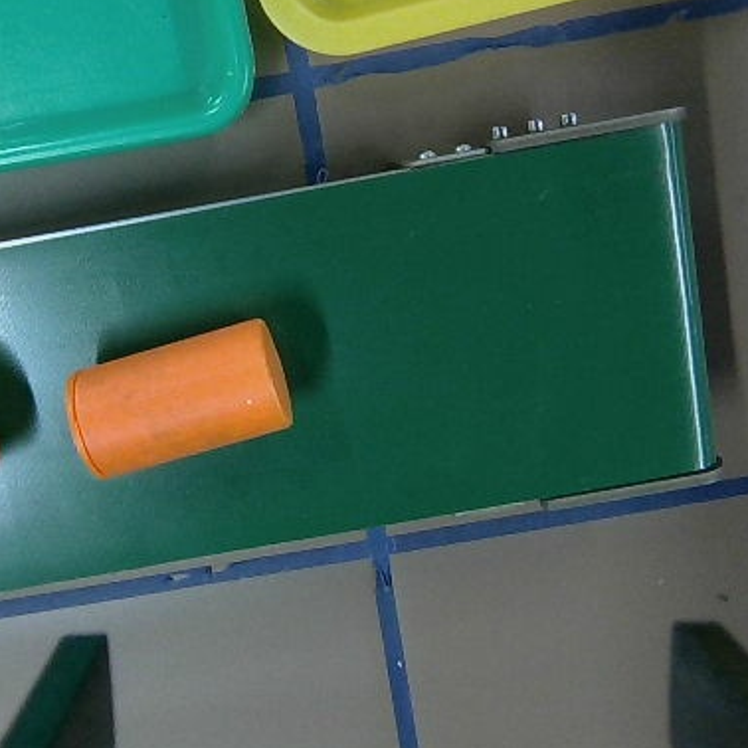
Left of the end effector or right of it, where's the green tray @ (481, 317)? Right
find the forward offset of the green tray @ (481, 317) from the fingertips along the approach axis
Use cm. 22.7 cm
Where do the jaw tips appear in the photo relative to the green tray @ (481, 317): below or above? Below
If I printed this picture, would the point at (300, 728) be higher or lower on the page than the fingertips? Lower
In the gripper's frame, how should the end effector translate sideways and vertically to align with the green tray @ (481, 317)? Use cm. 5.6 cm to the right / 3.3 cm up
